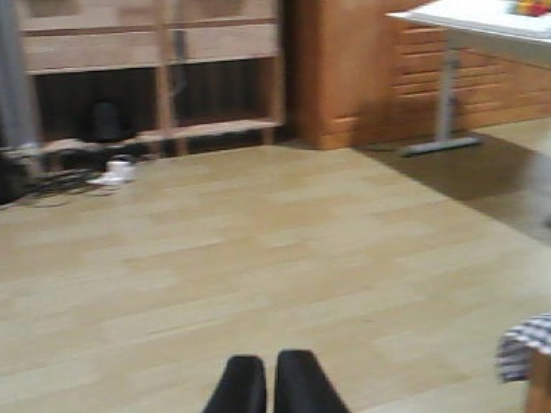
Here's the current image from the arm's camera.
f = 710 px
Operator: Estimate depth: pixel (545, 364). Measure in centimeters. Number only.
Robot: 99.7
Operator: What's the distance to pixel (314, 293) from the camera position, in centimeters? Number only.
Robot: 192.7
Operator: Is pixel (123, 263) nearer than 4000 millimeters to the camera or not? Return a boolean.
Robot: True
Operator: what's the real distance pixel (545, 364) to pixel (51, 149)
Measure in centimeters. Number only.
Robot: 275.9
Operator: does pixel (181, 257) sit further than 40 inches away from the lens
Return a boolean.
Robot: True
